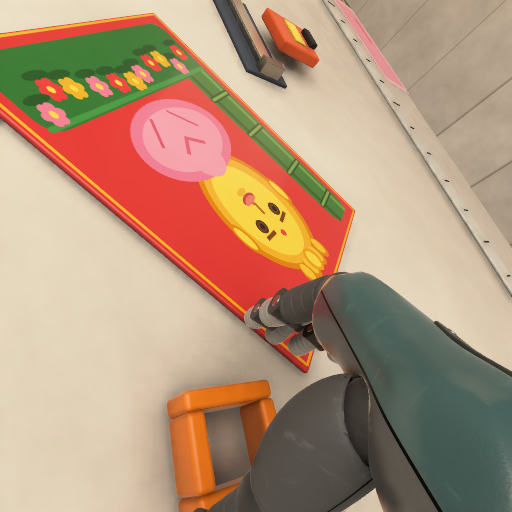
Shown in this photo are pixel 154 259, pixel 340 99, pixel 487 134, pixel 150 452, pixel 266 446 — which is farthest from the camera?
pixel 487 134

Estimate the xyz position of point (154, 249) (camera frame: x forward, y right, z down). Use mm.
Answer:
(254, -73, -5)

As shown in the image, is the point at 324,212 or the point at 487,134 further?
the point at 487,134

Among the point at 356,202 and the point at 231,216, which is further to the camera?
the point at 356,202

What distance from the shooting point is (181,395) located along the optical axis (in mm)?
192

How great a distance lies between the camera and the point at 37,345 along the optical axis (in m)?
0.182

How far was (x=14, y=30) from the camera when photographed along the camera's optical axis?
278 mm

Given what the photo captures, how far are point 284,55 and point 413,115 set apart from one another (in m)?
0.548

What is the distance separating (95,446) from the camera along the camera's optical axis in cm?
17.6

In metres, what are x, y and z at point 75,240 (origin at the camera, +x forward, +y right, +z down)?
(0.222, -0.113, -0.010)

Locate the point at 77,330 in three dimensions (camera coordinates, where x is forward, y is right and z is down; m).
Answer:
(0.197, -0.099, 0.041)

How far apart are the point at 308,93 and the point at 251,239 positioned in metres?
0.390

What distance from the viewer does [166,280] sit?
0.248m

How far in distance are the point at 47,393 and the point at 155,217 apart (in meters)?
0.133

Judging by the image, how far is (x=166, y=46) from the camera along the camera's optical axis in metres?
0.389

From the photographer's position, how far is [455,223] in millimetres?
722

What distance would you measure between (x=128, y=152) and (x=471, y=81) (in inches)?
71.51

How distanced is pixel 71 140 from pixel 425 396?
10.50 inches

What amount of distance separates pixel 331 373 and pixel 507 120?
1678 millimetres

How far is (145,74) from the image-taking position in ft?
1.118

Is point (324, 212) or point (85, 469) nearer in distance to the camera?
point (85, 469)

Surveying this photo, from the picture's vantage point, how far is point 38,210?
21.8 cm

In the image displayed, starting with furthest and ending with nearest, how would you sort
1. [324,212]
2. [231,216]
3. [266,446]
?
[324,212], [231,216], [266,446]
